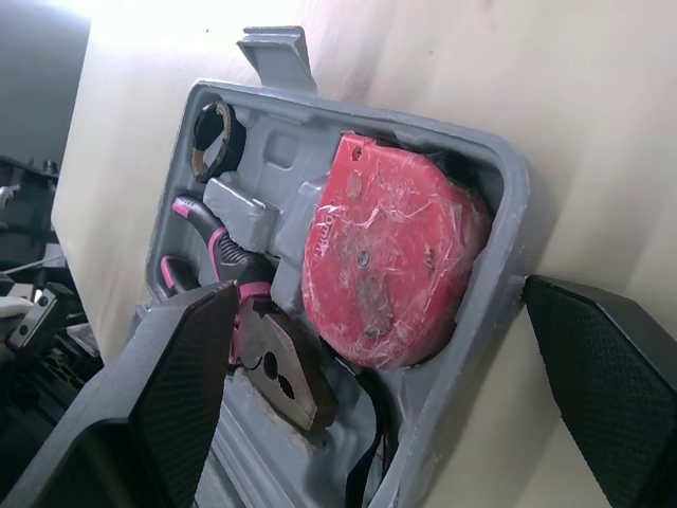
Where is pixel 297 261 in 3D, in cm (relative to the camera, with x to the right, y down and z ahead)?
(-1.4, 0.2, 13.9)

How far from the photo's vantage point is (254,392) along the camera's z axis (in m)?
0.15

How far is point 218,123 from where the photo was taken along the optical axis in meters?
0.20

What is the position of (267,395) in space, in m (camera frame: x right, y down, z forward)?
(-0.024, 0.047, 0.140)

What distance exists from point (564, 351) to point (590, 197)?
3.6 cm

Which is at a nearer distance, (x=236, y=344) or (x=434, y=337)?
(x=434, y=337)

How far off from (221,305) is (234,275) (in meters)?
0.07

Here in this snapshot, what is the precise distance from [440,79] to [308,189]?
0.05m

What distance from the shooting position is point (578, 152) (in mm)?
95

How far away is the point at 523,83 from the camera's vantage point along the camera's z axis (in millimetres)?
106

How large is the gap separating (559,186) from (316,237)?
6.5 cm

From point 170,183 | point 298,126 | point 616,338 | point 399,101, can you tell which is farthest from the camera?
point 170,183

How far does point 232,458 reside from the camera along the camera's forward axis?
15.2 centimetres

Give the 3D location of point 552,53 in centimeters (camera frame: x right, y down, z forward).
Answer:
(5.3, -5.0, 10.1)

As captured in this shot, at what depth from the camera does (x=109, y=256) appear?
15.88 inches

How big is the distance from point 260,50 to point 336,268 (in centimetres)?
8.0

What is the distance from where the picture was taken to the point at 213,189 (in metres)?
0.19

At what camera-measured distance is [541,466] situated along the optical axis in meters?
0.09

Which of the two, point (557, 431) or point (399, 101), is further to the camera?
point (399, 101)

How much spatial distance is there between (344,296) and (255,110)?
108 millimetres

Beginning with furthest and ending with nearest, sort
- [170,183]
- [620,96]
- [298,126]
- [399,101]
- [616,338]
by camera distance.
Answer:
[170,183] > [298,126] > [399,101] > [620,96] > [616,338]

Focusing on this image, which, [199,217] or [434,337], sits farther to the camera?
[199,217]

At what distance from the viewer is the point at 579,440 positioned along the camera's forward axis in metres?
0.08
